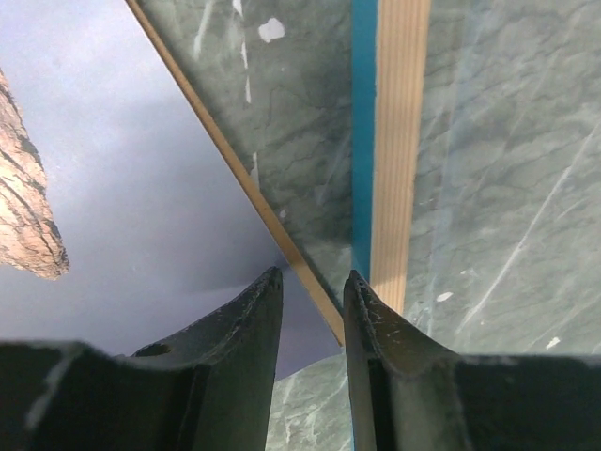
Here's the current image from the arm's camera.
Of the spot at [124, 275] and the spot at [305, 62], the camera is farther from the spot at [124, 275].
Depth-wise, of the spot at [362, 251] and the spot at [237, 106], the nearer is the spot at [237, 106].
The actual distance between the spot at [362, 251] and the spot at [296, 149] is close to 4.9 cm.
